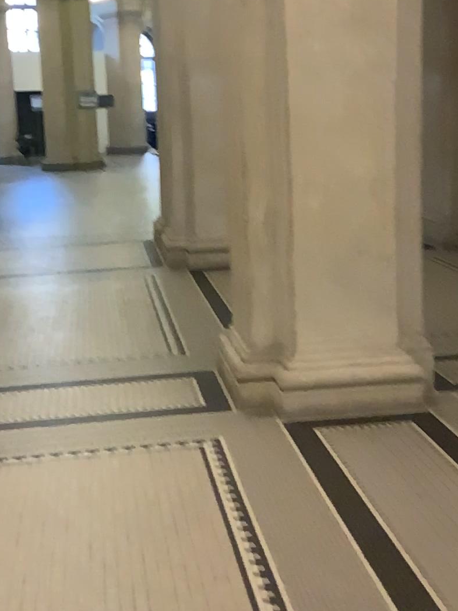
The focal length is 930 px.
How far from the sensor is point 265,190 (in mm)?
4527

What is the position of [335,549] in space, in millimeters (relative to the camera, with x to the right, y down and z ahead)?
(353, 813, 3213)

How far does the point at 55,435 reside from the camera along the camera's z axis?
438 centimetres

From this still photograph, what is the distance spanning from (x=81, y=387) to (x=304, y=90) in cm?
198

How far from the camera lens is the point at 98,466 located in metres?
3.99

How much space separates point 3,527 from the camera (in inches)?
135

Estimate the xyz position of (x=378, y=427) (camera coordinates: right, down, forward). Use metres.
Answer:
(0.69, 0.55, 4.37)

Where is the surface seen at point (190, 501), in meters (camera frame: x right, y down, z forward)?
(-0.15, 0.75, 3.62)

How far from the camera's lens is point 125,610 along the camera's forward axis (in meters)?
2.87

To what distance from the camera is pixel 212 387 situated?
16.2ft

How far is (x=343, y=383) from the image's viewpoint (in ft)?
14.8

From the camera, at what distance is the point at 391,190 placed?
4440mm

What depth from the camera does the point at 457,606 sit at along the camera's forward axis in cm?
287
